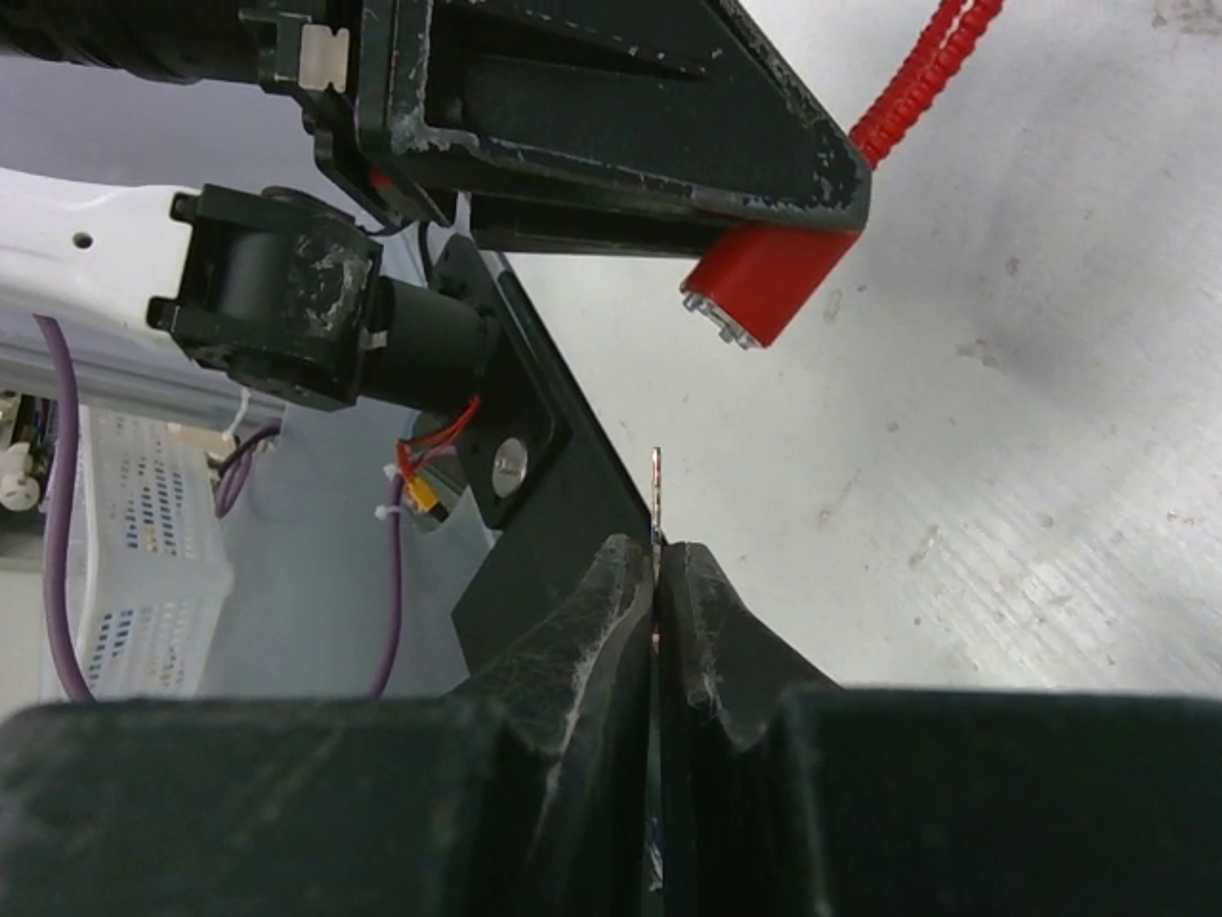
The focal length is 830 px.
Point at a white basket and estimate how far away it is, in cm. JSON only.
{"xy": [136, 554], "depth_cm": 65.2}
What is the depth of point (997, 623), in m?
0.218
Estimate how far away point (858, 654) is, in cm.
24.8
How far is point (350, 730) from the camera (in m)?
0.033
